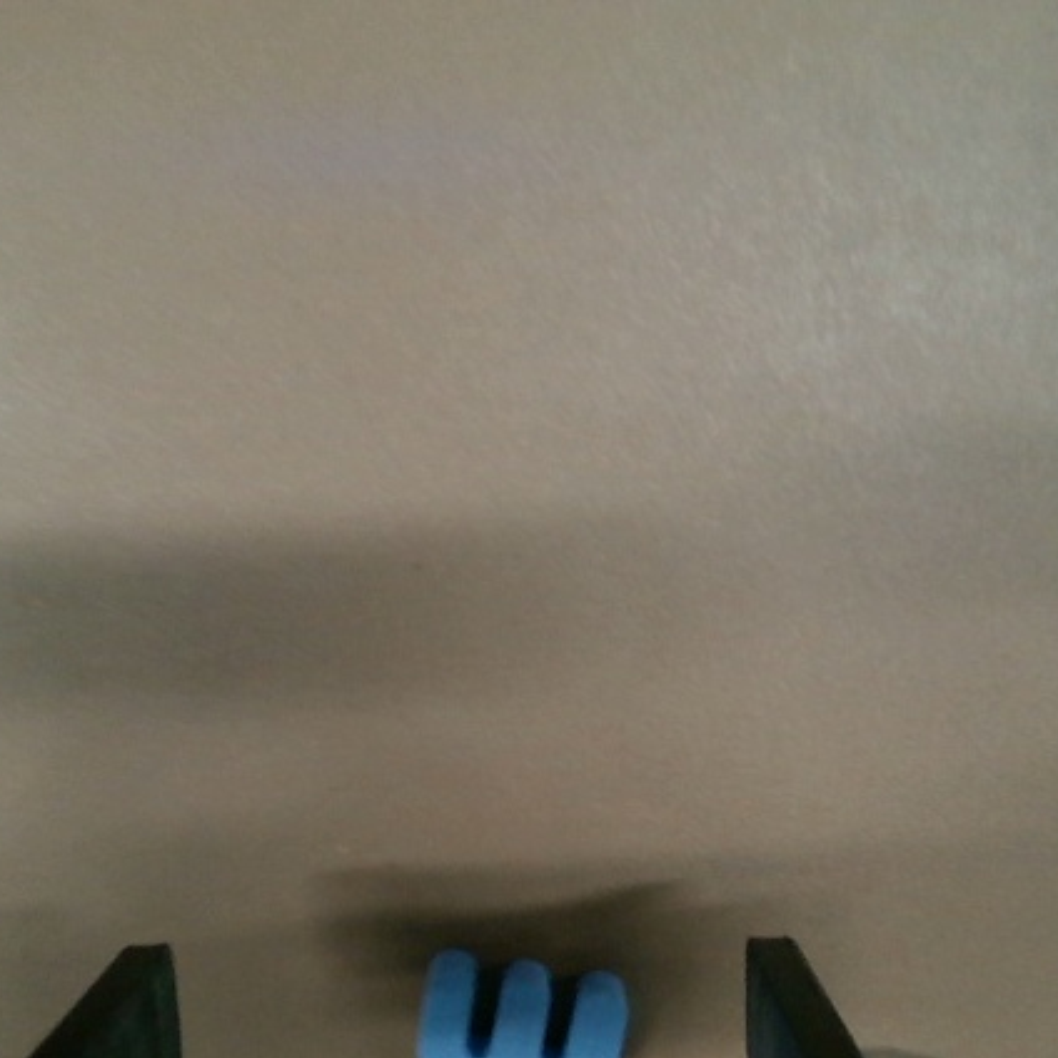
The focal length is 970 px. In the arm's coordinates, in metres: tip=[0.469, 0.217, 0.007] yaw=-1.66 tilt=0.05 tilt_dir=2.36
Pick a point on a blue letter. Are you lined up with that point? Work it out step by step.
Blue letter: at (525, 1029)
Spot straight below the gripper: (469, 919)
Offset right in the picture ≈ 0.010 m
Offset up in the picture ≈ -0.016 m
Picture right, in the arm's axes = (cos(yaw), sin(yaw)) = (cos(-1.66), sin(-1.66)) = (-0.089, -0.996)
Picture up, in the arm's axes = (-sin(yaw), cos(yaw)) = (0.996, -0.089)
Move = offset right × picture right + offset up × picture up = 0.010 × (-0.089, -0.996) + (-0.016) × (0.996, -0.089) = (-0.017, -0.009) m
Goal = tip + move = (0.469, 0.217) + (-0.017, -0.009) = (0.452, 0.208) m
Distance to move = √((-0.017)² + (-0.009)²) = 0.019 m
Lined up (within 0.02 m)? 0.019 < 0.02, so yes
